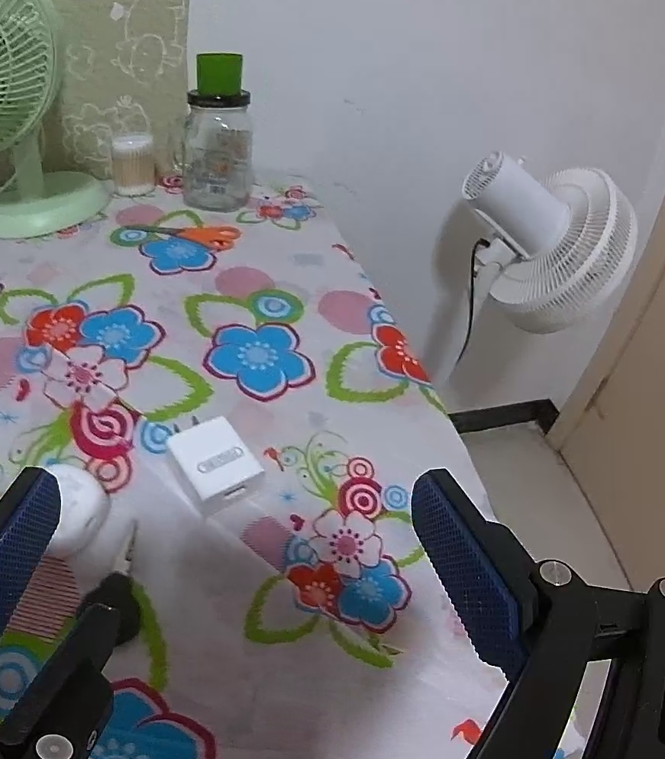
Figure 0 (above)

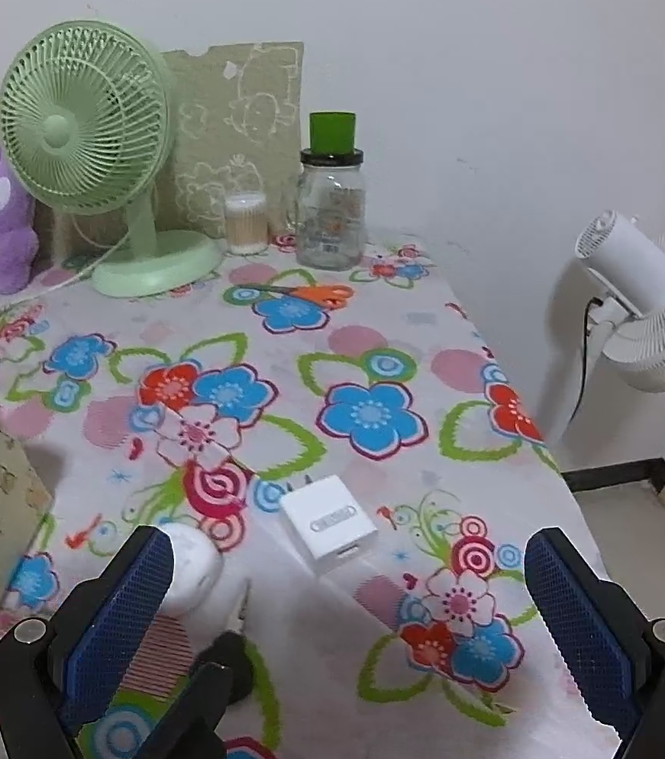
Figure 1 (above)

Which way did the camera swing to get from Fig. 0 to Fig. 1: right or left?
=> left
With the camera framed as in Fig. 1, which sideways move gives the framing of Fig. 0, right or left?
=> right
